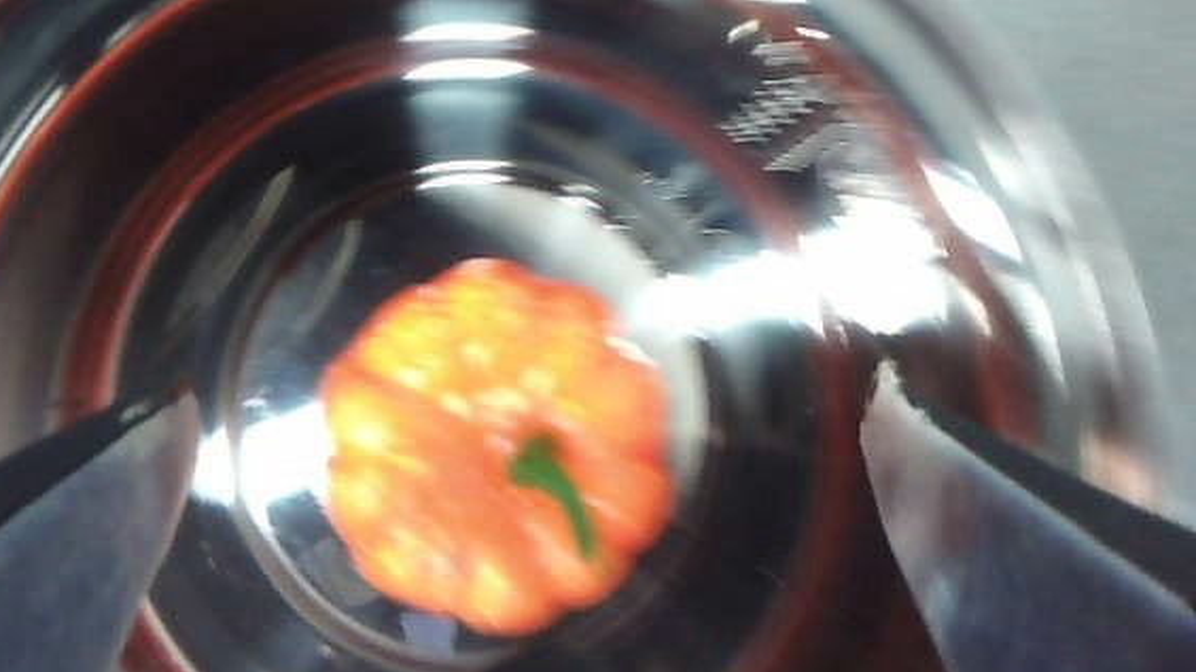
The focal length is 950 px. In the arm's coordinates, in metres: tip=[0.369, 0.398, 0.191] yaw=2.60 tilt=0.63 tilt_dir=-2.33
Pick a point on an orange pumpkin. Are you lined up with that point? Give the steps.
Orange pumpkin: pixel (501, 441)
Where the gripper would land if lowered vertically: (483, 414)
Offset right in the image ≈ 0.003 m
Offset up in the image ≈ -0.005 m
Image right, in the arm's axes = (cos(yaw), sin(yaw)) = (cos(2.60), sin(2.60)) = (-0.857, 0.516)
Image up, in the arm's axes = (-sin(yaw), cos(yaw)) = (-0.516, -0.857)
Move = offset right · image right + offset up · image up = 0.003 · (-0.857, 0.516) + (-0.005) · (-0.516, -0.857) = (0.000, 0.006) m
New position = tip + move = (0.369, 0.398) + (0.000, 0.006) = (0.369, 0.404) m
Length of the move = √(0.000² + 0.006²) = 0.006 m
Lined up (within 0.02 m)? 0.006 < 0.02, so yes
